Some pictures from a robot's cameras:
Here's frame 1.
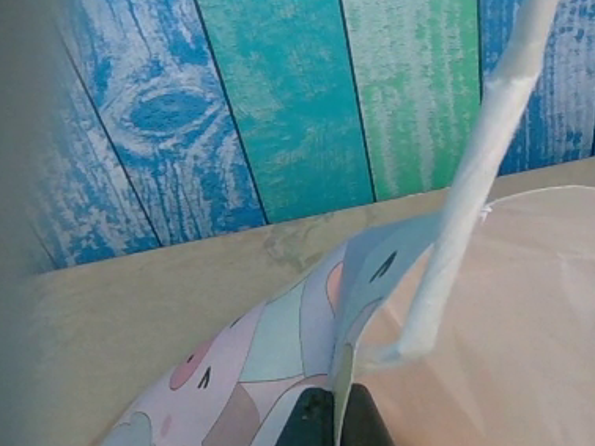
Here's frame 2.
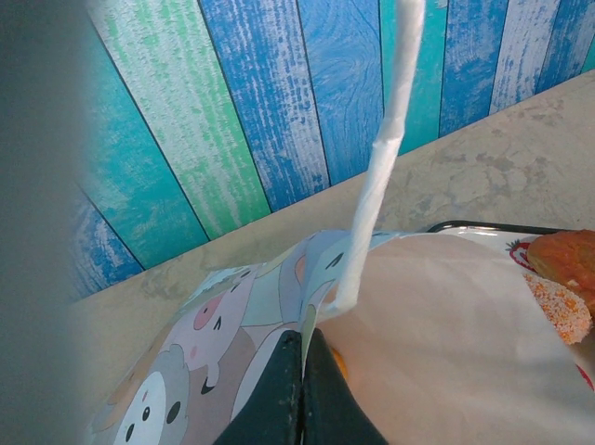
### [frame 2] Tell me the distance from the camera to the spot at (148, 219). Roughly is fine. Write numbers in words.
four hundred forty-eight millimetres

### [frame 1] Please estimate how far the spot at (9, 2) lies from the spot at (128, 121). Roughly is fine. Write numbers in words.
one hundred twelve millimetres

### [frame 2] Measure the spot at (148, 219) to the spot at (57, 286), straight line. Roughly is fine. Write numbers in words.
one hundred forty-six millimetres

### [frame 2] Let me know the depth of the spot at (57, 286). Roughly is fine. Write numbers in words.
four hundred fifty-two millimetres

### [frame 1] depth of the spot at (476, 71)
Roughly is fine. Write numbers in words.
four hundred fifty-three millimetres

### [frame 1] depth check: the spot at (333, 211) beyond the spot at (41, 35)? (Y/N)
Y

